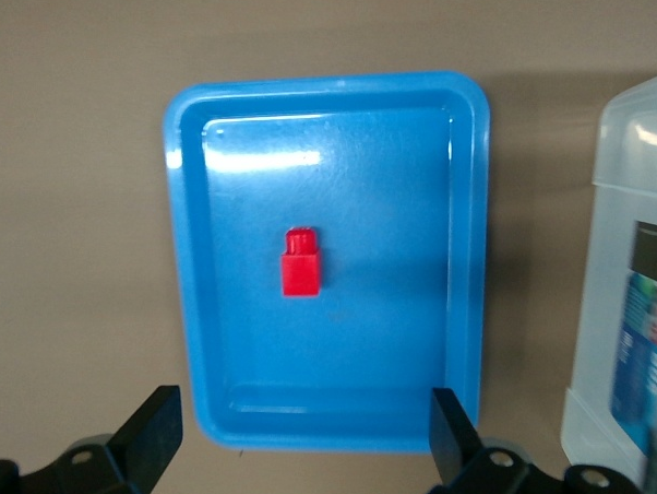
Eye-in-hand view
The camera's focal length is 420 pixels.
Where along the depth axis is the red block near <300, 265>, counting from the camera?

35.5 centimetres

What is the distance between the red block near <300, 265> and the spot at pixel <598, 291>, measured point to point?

26.1 centimetres

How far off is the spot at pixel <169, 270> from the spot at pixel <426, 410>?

28.0 centimetres

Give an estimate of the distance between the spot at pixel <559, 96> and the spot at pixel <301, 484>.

43.9 centimetres

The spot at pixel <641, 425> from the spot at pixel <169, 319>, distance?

38.1 centimetres

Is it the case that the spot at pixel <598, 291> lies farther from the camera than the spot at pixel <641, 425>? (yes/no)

Yes

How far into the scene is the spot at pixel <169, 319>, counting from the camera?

41.1 centimetres

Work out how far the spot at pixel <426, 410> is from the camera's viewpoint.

40.5 centimetres

